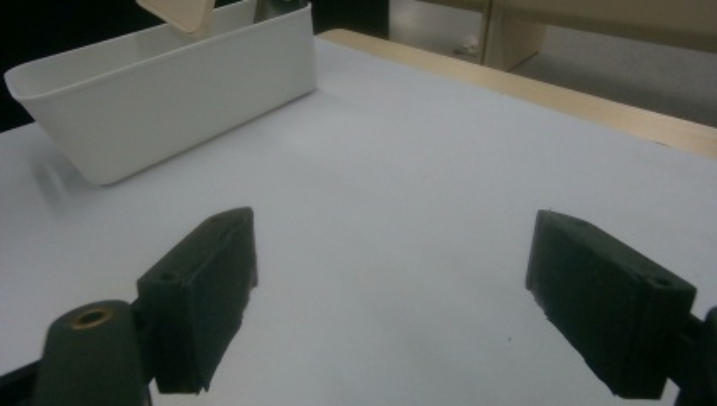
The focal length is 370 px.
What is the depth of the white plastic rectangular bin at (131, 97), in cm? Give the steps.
Actual size: about 25.7 cm
Edges: (44, 129), (312, 53)
Size in the image = sqrt((312 - 44)^2 + (129 - 53)^2) = 279 px
Distance from the camera = focal length * actual size / size in the image = 370 * 25.7 / 279 = 34.1 cm
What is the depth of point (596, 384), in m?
0.18
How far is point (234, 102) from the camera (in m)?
0.38
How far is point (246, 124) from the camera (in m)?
0.40
